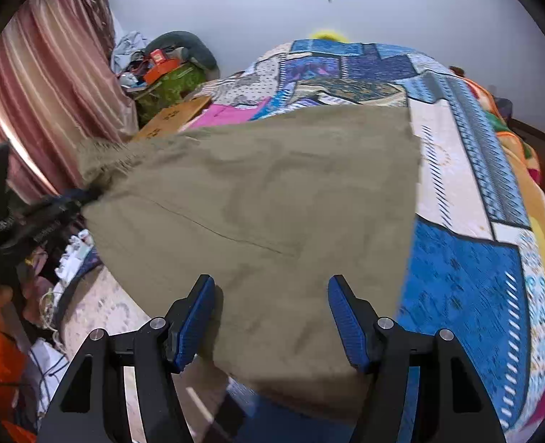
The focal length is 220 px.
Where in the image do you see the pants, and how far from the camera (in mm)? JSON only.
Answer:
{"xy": [263, 210], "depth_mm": 164}

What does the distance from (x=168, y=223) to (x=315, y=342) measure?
14.1 centimetres

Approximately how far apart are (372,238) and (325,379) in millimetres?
94

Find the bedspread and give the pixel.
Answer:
[464, 260]

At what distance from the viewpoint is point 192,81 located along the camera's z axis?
136.7 cm

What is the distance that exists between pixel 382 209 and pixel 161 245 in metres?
0.169

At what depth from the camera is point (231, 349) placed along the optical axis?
0.100 meters

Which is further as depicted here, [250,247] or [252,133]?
[252,133]

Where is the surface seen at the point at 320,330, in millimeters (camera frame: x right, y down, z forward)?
(25, 56, 103)

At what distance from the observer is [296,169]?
0.621 ft

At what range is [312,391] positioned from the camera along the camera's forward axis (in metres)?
0.081

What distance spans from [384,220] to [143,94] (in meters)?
1.811

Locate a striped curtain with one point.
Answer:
[44,95]

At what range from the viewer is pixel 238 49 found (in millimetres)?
1263

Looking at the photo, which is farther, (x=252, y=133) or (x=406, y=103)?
(x=406, y=103)

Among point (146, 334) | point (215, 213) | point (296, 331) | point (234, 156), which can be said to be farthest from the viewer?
point (234, 156)

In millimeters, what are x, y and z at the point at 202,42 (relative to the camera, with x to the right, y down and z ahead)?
(-524, -1346, 1203)

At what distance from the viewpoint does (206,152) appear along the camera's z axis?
0.225m

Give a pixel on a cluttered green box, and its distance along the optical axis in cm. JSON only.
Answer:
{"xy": [170, 81], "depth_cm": 119.9}

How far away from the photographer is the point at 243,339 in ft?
0.338

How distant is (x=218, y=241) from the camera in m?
0.150
